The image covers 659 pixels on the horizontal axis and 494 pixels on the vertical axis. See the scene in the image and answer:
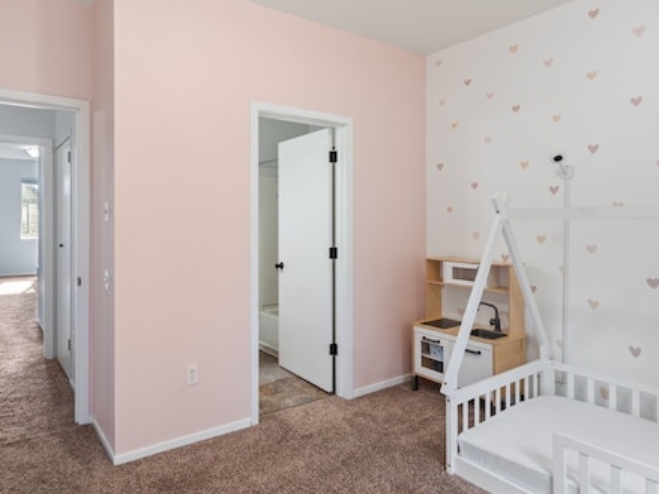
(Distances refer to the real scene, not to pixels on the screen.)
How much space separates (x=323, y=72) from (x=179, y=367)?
7.18ft

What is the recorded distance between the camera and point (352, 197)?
3240mm

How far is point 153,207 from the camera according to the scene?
2283 millimetres

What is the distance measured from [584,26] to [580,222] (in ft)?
3.99

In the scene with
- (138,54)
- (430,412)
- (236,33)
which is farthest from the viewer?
(430,412)

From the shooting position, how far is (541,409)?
2678 mm

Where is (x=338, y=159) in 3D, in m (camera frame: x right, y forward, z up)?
(0.05, 3.25, 0.66)

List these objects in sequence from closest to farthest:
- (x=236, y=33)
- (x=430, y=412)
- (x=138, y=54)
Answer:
(x=138, y=54) < (x=236, y=33) < (x=430, y=412)

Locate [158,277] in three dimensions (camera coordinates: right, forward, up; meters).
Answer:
(-0.97, 2.32, -0.17)

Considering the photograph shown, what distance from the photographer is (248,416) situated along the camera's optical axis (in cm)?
275

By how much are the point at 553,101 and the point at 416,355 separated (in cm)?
201

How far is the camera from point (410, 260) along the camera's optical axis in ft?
12.1

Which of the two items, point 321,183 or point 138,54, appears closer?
point 138,54

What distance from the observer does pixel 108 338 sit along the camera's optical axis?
228 centimetres

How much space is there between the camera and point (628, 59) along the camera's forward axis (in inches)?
106

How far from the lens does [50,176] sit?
3.79 m

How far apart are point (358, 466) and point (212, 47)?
2.51 m

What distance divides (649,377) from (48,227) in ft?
15.5

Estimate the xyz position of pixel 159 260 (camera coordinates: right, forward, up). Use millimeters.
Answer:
(-959, 2323, -74)

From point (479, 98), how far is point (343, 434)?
2579 mm

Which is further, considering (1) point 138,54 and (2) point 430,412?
(2) point 430,412

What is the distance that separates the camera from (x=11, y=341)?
4.28 meters

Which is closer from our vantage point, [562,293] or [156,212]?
[156,212]
